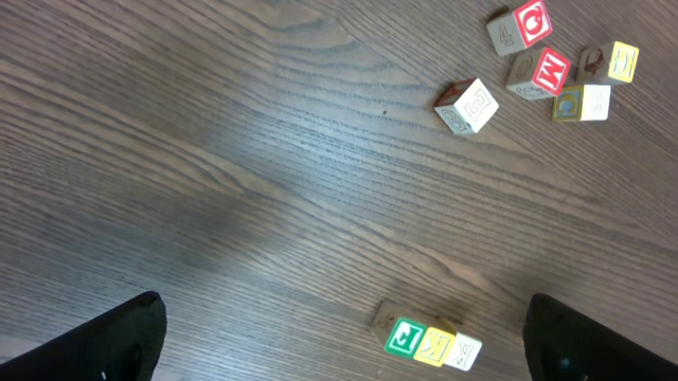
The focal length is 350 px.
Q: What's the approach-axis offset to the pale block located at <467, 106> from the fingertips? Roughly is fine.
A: 0.19 meters.
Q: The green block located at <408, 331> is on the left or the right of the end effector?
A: Right.
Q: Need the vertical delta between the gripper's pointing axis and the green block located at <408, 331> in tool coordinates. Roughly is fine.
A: 0.15 meters down.
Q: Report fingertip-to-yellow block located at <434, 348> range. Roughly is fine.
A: 0.22 meters.
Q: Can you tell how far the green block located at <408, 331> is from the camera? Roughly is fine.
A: 0.27 meters.
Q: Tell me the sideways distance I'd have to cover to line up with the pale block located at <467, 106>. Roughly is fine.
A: 0.10 meters right.
